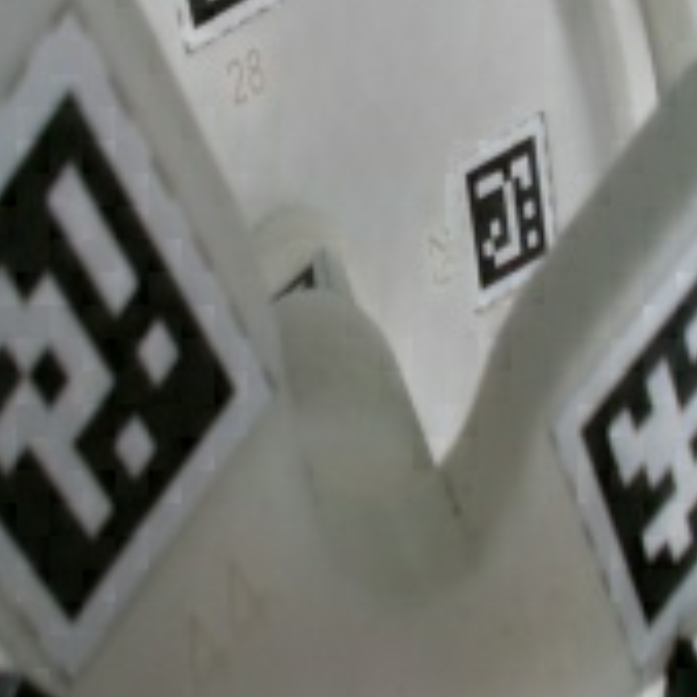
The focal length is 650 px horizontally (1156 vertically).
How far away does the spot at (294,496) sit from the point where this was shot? 0.066 m
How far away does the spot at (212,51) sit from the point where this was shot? 0.168 m
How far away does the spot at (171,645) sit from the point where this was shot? 0.067 m
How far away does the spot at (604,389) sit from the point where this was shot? 0.071 m
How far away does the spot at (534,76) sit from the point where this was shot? 0.180 m
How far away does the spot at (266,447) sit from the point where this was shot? 0.064 m
